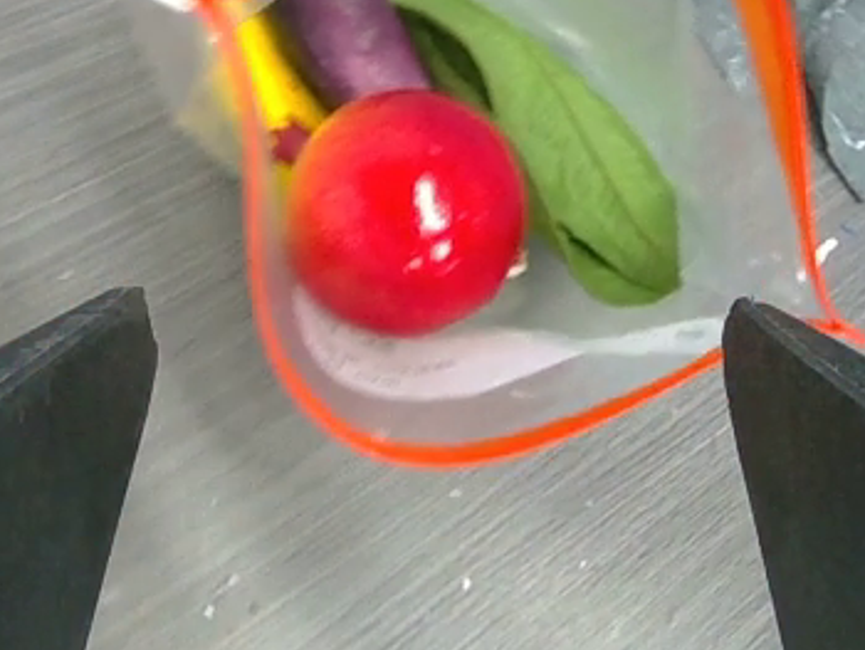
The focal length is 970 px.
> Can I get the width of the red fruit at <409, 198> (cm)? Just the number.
7.4
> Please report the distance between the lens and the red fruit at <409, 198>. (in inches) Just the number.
11.3
